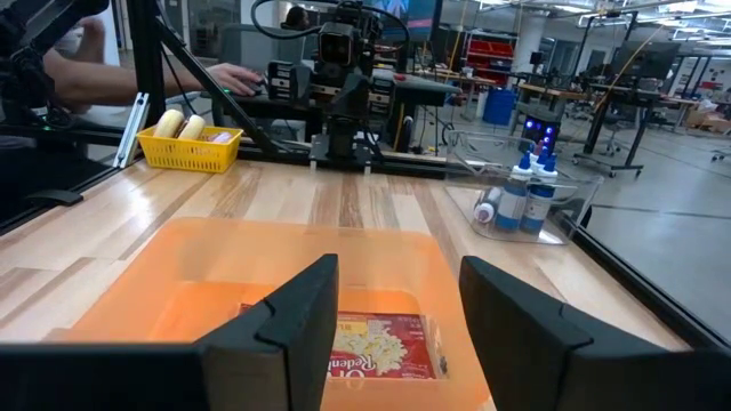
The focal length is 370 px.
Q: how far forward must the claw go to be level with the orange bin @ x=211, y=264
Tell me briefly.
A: About 229 millimeters.
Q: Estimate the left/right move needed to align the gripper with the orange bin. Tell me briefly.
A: Close to 165 millimeters left.
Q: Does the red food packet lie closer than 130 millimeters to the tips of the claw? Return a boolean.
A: false
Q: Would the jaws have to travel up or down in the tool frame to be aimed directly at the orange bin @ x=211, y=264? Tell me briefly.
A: The gripper should go down.
